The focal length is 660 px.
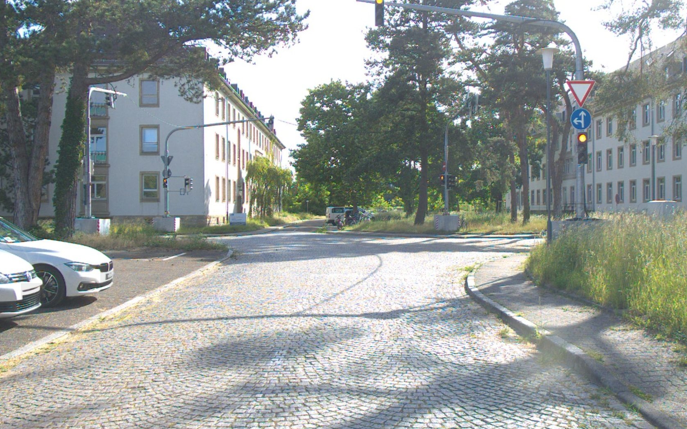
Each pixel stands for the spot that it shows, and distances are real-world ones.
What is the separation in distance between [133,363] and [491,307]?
5.64 metres

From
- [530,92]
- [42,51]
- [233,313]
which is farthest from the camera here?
[530,92]

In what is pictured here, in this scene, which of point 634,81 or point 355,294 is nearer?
point 355,294

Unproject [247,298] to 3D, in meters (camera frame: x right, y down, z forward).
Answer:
(-1.72, 1.42, 11.95)

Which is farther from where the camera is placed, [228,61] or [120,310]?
[228,61]

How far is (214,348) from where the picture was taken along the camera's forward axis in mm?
7491

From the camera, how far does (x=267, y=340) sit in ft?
26.0

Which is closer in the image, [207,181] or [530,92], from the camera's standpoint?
[530,92]

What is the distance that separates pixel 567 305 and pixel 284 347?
4705 mm

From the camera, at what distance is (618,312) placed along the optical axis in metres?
8.84

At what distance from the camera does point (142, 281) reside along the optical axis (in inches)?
584

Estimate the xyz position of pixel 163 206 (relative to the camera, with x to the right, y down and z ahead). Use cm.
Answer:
(-1393, -59, 5188)

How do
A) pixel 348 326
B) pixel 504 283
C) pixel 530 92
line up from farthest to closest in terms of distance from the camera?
pixel 530 92 → pixel 504 283 → pixel 348 326

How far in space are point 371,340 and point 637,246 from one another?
14.4 ft

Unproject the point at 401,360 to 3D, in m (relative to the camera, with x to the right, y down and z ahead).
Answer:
(0.60, 1.44, 6.86)

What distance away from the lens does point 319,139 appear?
194ft

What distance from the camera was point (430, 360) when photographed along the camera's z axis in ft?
22.6

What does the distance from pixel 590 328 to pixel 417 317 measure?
2.50m

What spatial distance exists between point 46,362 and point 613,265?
8399 millimetres

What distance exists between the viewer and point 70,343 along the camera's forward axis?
8.52 m

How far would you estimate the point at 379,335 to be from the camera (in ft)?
27.4

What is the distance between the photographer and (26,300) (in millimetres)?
8900

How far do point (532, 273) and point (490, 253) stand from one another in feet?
30.2
